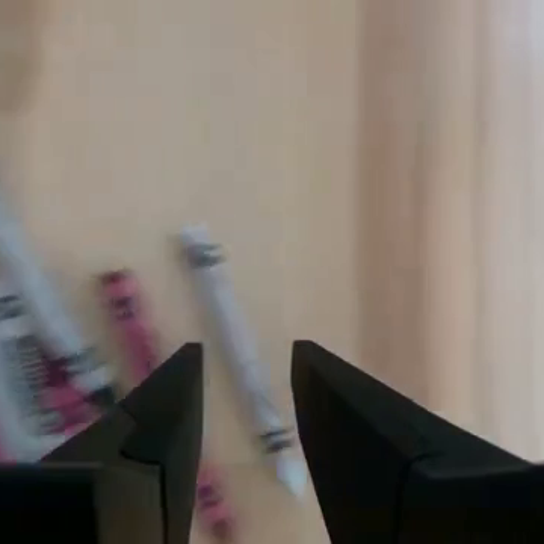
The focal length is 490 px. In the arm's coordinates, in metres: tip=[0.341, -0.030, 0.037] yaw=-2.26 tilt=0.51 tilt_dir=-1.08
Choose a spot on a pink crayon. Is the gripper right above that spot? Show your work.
Pink crayon: pixel (121, 286)
Where the gripper would land: (211, 350)
Gap right in the image ≈ -0.027 m
Gap up in the image ≈ 0.019 m
Image right, in the arm's axes = (cos(yaw), sin(yaw)) = (cos(-2.26), sin(-2.26)) = (-0.636, -0.772)
Image up, in the arm's axes = (-sin(yaw), cos(yaw)) = (0.772, -0.636)
Move = gap right × image right + gap up × image up = -0.027 × (-0.636, -0.772) + 0.019 × (0.772, -0.636) = (0.032, 0.009) m
Goal = tip + move = (0.341, -0.030) + (0.032, 0.009) = (0.373, -0.021) m
Distance to move = √(0.032² + 0.009²) = 0.033 m
Lined up (within 0.02 m)? 0.033 ≥ 0.02, so no
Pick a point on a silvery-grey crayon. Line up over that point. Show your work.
Silvery-grey crayon: pixel (204, 256)
Where the gripper would land: (211, 350)
Gap right in the image ≈ -0.002 m
Gap up in the image ≈ 0.029 m
Image right, in the arm's axes = (cos(yaw), sin(yaw)) = (cos(-2.26), sin(-2.26)) = (-0.636, -0.772)
Image up, in the arm's axes = (-sin(yaw), cos(yaw)) = (0.772, -0.636)
Move = gap right × image right + gap up × image up = -0.002 × (-0.636, -0.772) + 0.029 × (0.772, -0.636) = (0.024, -0.017) m
Goal = tip + move = (0.341, -0.030) + (0.024, -0.017) = (0.365, -0.047) m
Distance to move = √(0.024² + (-0.017)²) = 0.029 m
Lined up already (within 0.02 m)? 0.029 ≥ 0.02, so no
